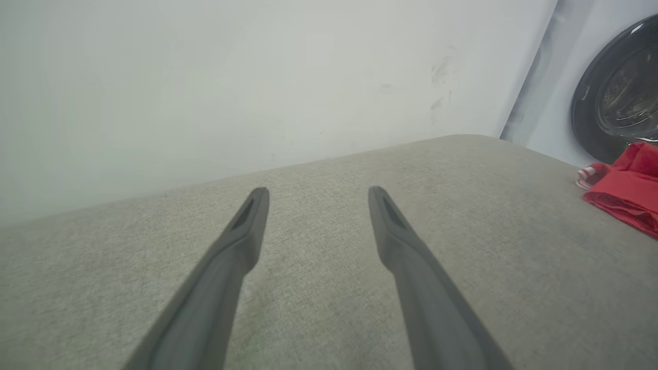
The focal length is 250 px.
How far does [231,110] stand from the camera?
1.334ft

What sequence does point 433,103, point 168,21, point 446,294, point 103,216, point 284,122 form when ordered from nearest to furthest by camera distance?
point 446,294 < point 103,216 < point 168,21 < point 284,122 < point 433,103

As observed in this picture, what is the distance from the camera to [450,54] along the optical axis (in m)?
0.612

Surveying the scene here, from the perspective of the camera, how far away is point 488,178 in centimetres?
32.0

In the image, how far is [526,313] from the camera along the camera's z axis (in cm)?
15.3

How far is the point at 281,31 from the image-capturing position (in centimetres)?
39.3

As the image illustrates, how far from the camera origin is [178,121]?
0.373 metres

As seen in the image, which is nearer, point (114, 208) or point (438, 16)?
point (114, 208)

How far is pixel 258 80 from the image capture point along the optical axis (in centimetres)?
40.8

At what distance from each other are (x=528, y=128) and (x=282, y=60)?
3.084ft

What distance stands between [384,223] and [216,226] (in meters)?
0.165

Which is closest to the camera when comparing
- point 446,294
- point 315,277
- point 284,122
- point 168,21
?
point 446,294

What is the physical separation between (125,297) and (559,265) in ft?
1.004

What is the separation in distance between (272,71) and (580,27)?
0.937 meters

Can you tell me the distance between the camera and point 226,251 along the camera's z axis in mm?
69

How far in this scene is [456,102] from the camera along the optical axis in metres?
0.710

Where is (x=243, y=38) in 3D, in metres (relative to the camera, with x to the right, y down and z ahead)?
(-0.121, -0.202, 0.370)

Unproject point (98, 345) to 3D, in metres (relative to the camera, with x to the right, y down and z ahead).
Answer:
(-0.114, 0.085, 0.120)

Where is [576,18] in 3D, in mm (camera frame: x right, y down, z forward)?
(749, -469, 707)

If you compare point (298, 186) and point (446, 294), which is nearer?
point (446, 294)

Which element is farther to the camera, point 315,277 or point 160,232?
point 160,232

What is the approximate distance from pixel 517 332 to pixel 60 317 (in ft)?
0.848

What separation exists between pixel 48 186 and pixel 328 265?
1.318 feet
